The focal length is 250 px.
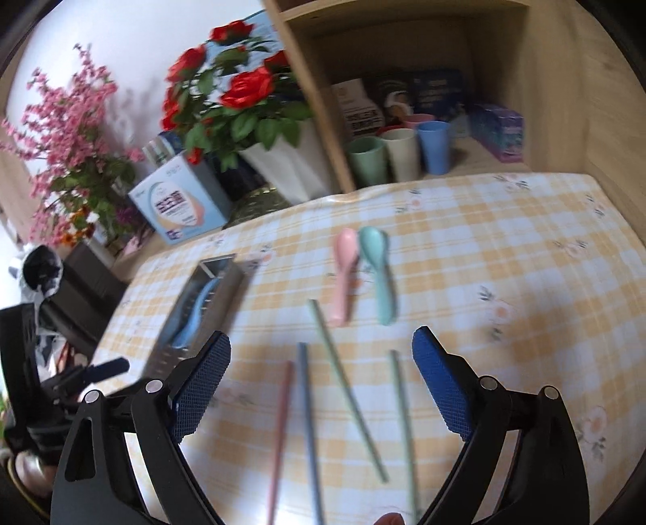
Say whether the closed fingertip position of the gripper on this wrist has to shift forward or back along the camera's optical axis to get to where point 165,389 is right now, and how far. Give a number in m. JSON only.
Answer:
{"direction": "back", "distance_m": 0.063}

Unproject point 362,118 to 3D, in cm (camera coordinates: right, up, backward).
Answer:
(10.3, 34.8, -49.9)

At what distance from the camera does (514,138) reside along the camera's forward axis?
35.4 cm

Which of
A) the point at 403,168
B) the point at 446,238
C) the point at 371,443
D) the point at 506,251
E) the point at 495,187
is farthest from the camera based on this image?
the point at 403,168

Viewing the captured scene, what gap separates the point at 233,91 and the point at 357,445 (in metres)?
0.430

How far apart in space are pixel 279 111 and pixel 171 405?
0.365 meters

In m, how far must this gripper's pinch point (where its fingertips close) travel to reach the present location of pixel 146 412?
0.093

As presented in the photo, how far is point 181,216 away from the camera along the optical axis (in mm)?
632

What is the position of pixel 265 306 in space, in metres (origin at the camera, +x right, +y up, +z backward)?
(-0.072, -0.053, -0.335)

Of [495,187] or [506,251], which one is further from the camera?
[495,187]

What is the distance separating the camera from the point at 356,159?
408mm

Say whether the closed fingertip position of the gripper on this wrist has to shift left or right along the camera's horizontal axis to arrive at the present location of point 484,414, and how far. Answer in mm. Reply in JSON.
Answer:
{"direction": "right", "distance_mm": 49}

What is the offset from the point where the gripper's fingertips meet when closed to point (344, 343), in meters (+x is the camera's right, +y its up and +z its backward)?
(0.026, -0.044, -0.128)

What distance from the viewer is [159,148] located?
584 mm

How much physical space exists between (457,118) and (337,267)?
0.554 m

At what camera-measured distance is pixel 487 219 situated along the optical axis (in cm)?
29.6

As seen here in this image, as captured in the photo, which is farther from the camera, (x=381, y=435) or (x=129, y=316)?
(x=129, y=316)

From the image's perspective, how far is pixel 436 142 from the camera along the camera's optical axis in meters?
0.393

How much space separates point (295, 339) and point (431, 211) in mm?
271

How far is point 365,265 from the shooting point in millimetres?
323

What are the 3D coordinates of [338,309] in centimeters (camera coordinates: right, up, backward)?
(2.2, -4.6, -27.4)

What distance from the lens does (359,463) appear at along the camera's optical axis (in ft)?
0.540

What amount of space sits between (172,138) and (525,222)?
0.842 m

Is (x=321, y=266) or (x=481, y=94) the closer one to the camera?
(x=321, y=266)

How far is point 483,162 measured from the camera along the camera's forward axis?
0.430m

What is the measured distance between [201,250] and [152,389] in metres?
0.523

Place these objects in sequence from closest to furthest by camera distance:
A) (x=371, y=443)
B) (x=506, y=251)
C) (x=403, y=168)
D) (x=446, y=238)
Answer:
(x=371, y=443)
(x=506, y=251)
(x=446, y=238)
(x=403, y=168)
